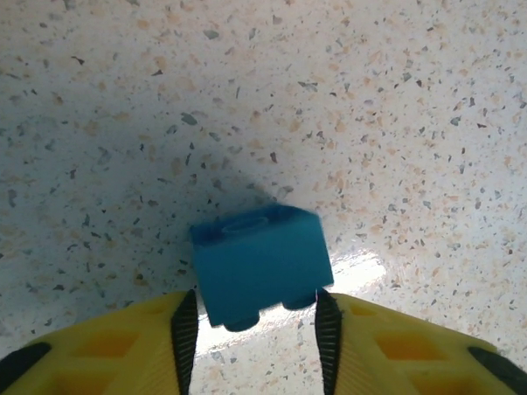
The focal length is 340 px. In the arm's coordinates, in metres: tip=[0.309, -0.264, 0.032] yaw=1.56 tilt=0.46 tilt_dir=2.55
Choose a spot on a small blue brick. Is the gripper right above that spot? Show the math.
Small blue brick: pixel (261, 259)
Going straight down, the gripper lands at: (257, 309)
Gap right in the image ~ -0.001 m
Gap up in the image ~ 0.017 m
Image right, in the arm's axes = (cos(yaw), sin(yaw)) = (cos(1.56), sin(1.56)) = (0.011, 1.000)
Image up, in the arm's axes = (-sin(yaw), cos(yaw)) = (-1.000, 0.011)
Move = gap right * image right + gap up * image up = -0.001 * (0.011, 1.000) + 0.017 * (-1.000, 0.011) = (-0.017, -0.001) m
Goal = tip + move = (0.309, -0.264) + (-0.017, -0.001) = (0.292, -0.265) m
Length of the move = sqrt((-0.017)**2 + (-0.001)**2) = 0.017 m
Lined up (within 0.02 m)? 0.017 < 0.02, so yes
